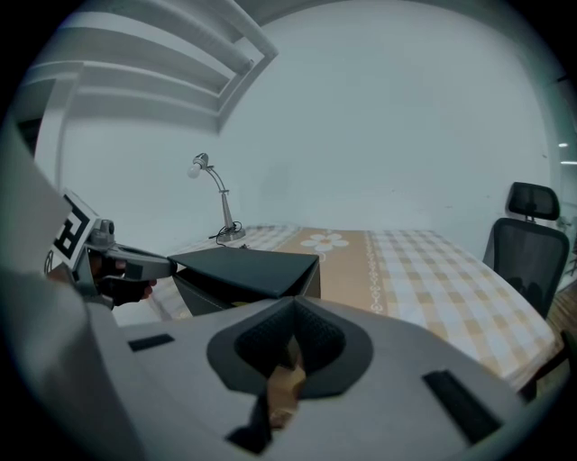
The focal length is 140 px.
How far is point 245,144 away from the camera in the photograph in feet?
2.390

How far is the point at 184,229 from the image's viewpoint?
0.657 m

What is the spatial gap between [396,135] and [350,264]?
58.3 centimetres

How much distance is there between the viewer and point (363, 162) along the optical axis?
0.517 m

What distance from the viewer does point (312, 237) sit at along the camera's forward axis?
0.568 m

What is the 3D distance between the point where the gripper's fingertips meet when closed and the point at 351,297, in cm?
17.5

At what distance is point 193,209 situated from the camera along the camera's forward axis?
704 millimetres

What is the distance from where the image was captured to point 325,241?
50.3 cm

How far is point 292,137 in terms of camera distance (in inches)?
24.02

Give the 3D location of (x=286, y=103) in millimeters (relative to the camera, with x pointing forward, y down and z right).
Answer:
(566, -668, -32)

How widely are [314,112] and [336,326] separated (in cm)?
78.1

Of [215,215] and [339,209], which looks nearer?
[339,209]

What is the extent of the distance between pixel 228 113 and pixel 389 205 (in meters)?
1.132

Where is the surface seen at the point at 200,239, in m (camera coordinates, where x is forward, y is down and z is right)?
(0.709, 0.061, -0.540)

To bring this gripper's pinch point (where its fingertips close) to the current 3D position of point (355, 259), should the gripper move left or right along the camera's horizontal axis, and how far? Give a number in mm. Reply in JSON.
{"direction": "right", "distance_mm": 180}

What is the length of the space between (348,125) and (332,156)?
0.163m

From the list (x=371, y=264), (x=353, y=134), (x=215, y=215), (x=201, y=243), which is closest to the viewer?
(x=371, y=264)

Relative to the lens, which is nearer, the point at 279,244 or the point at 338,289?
the point at 338,289

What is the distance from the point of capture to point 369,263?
318 mm

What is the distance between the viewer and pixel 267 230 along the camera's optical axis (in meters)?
0.754

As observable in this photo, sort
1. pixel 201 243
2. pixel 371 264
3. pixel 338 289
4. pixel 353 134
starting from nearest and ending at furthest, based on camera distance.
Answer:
pixel 338 289 → pixel 371 264 → pixel 353 134 → pixel 201 243

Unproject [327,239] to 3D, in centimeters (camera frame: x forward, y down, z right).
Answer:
(52.9, 3.8, 14.2)

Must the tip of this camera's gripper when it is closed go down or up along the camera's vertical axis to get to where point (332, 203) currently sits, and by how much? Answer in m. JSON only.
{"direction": "up", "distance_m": 0.176}

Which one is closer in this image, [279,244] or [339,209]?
[279,244]

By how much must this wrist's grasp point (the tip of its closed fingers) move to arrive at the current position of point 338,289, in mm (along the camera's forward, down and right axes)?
(140, 65, 98)

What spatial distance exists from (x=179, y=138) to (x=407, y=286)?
3.807 feet

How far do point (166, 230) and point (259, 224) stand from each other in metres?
0.533
